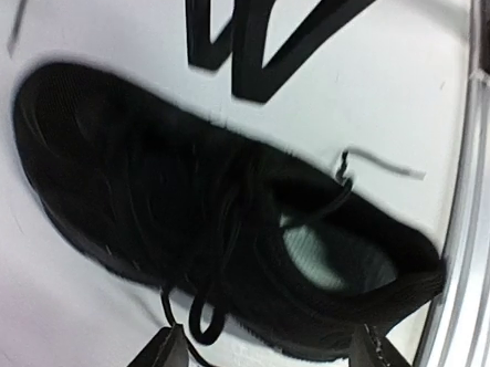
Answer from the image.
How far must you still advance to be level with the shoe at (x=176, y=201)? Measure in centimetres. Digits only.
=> 8.2
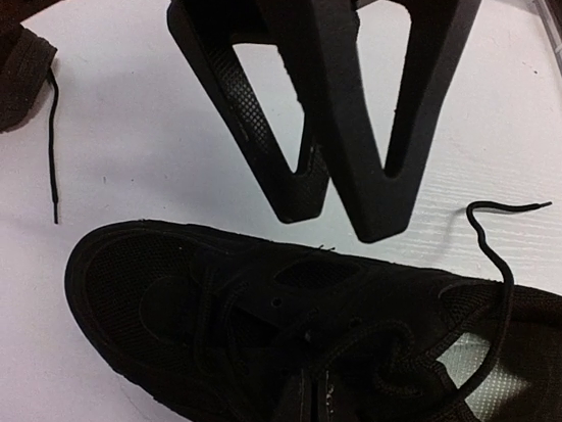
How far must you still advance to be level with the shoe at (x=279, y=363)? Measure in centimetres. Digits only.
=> 1.5
